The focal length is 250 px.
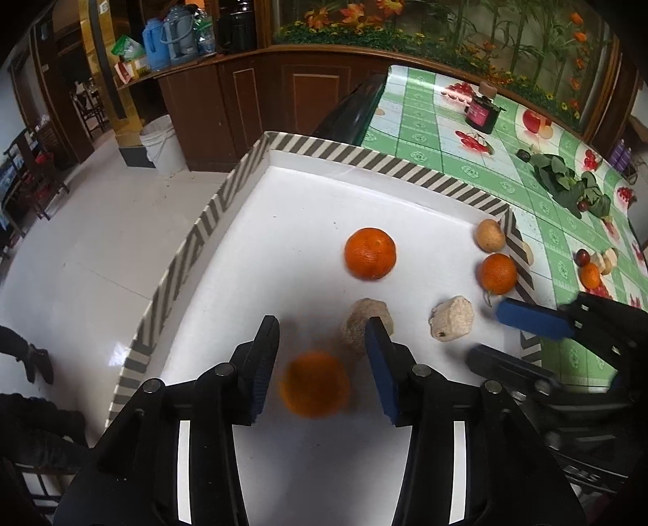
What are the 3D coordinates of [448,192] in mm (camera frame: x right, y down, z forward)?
(106, -60, 184)

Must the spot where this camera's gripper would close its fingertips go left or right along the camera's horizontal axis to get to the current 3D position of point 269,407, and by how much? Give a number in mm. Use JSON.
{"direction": "left", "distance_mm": 27}

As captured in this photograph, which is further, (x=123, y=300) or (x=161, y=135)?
(x=161, y=135)

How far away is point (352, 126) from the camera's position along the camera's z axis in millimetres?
275

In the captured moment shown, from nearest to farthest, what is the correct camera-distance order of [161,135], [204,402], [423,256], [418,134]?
[204,402] → [423,256] → [418,134] → [161,135]

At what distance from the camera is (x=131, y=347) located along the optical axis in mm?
86

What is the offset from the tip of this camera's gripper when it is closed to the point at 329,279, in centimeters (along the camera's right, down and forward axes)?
(0.5, -2.5, 2.8)

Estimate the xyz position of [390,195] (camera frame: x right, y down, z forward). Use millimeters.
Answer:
(59, -59, 201)

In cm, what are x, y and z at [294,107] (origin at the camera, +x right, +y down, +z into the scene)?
(-13.7, -82.2, 111.3)

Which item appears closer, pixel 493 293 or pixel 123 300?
pixel 493 293

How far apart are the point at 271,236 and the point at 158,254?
1181mm

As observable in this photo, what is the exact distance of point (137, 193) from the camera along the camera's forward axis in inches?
51.72

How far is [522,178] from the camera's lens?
261mm

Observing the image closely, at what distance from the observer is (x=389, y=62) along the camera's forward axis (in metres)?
0.791

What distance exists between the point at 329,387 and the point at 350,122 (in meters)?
0.299

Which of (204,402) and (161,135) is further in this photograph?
(161,135)

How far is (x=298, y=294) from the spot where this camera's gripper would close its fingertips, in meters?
0.030

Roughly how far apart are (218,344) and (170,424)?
7.3 centimetres

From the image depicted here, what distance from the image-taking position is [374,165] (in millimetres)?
187

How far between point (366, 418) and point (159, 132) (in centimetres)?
173.9

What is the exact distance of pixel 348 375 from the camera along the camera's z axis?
0.129 meters

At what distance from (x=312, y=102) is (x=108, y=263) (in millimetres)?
1403

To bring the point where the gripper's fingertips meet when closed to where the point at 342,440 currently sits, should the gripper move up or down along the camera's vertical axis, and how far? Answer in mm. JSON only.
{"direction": "down", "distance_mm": 60}

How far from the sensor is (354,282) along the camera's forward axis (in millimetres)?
159

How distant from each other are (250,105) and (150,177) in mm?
930

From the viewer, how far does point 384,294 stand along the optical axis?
0.157 metres

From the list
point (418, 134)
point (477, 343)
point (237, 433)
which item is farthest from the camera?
point (418, 134)
